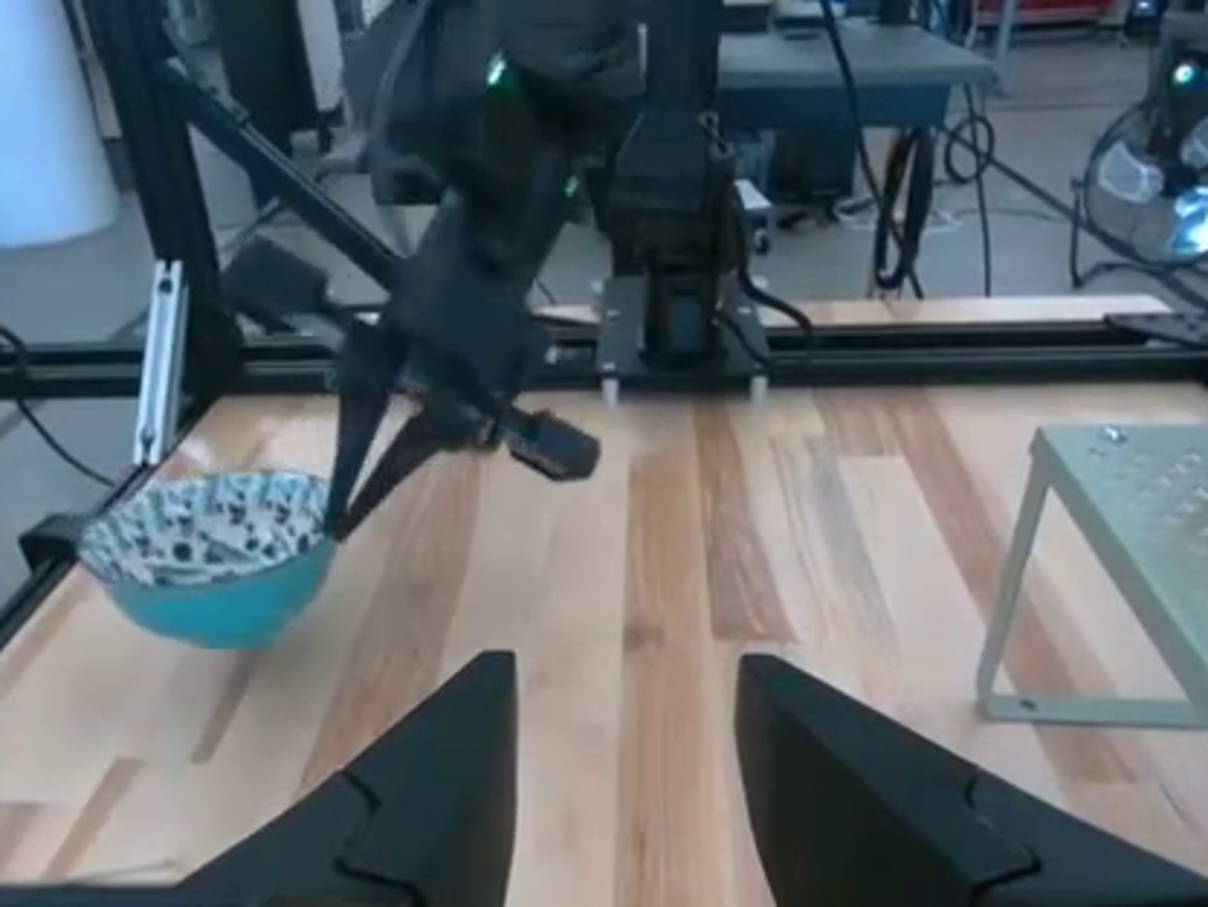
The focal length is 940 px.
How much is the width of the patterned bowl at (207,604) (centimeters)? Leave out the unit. 12.2
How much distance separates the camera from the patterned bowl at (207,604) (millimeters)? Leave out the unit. 424
